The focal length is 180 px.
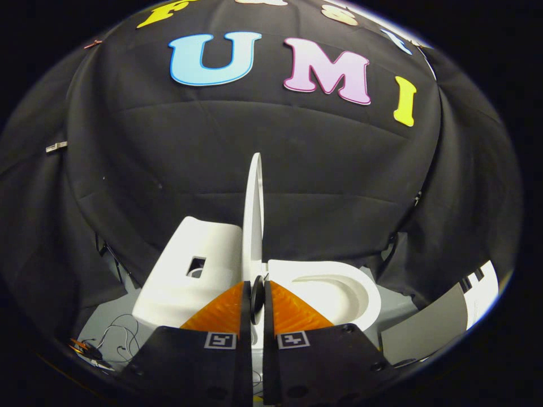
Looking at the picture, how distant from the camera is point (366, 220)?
918mm

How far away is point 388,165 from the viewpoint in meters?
0.763

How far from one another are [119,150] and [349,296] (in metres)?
1.168

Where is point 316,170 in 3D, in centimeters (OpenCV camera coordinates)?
(18.6, -15.3, 72.6)

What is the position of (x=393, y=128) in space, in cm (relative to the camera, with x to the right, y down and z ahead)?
(61.1, -42.4, 66.3)

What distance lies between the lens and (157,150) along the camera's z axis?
569 mm

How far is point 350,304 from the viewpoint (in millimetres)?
543

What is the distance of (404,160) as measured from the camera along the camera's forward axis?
0.756 meters

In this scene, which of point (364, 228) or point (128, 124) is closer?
point (128, 124)

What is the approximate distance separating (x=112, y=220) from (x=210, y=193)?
672 mm

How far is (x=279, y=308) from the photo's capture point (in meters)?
0.100

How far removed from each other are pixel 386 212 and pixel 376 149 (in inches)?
17.37

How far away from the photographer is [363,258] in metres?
1.235

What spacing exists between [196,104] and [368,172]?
80.1 cm

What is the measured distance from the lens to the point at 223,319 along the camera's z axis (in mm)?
84

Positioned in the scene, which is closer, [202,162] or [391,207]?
[202,162]

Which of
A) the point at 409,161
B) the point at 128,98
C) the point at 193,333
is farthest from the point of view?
the point at 409,161
